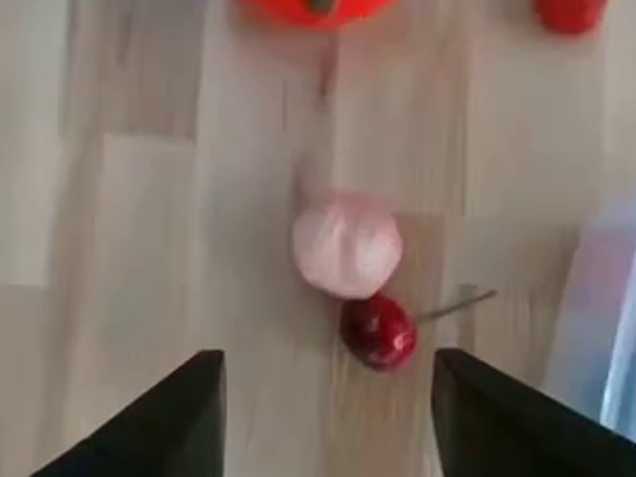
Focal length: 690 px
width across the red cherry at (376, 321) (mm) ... 24
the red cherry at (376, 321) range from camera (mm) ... 202
